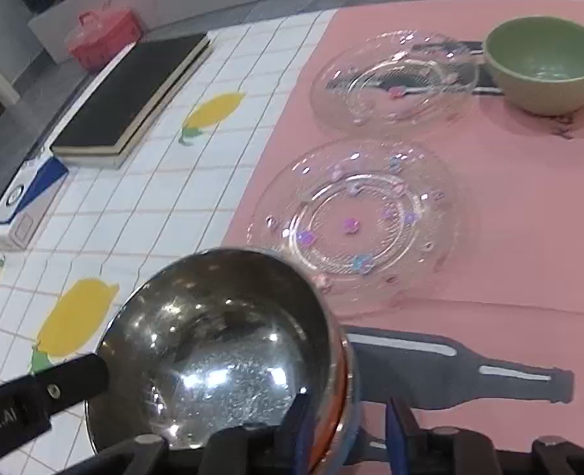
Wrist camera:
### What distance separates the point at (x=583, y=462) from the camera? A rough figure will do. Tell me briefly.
The point at (x=583, y=462) lies at roughly 7 cm from the camera.

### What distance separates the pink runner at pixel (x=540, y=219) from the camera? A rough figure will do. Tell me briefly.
The pink runner at pixel (x=540, y=219) lies at roughly 29 cm from the camera.

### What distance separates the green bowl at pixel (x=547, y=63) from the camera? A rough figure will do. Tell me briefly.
The green bowl at pixel (x=547, y=63) lies at roughly 35 cm from the camera.

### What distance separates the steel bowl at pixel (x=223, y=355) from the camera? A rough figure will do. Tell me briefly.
The steel bowl at pixel (x=223, y=355) lies at roughly 19 cm from the camera.

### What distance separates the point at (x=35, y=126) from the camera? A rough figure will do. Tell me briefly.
The point at (x=35, y=126) lies at roughly 189 cm from the camera.

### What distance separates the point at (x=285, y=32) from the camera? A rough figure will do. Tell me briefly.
The point at (x=285, y=32) lies at roughly 57 cm from the camera.

